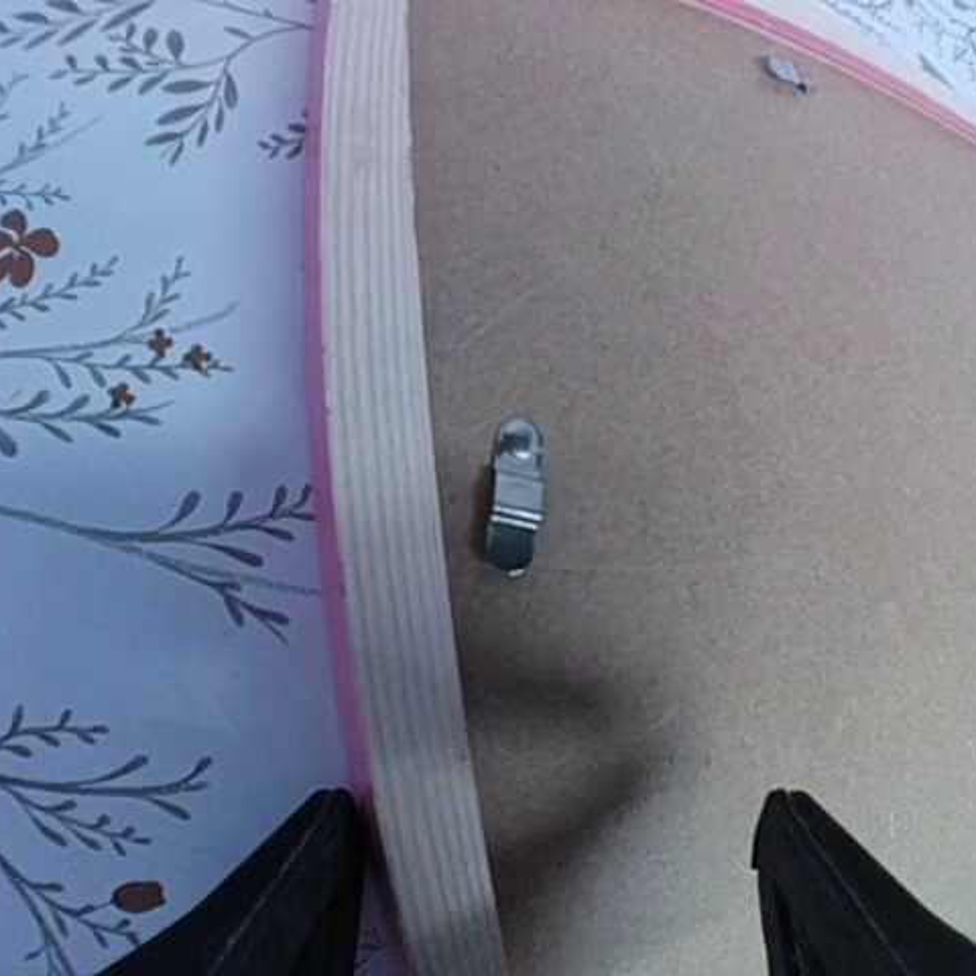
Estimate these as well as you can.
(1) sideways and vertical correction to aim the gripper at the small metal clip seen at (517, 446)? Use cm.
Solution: 0.7 cm to the left, then 4.3 cm up
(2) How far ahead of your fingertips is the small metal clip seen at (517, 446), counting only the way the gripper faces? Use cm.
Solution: 4.2 cm
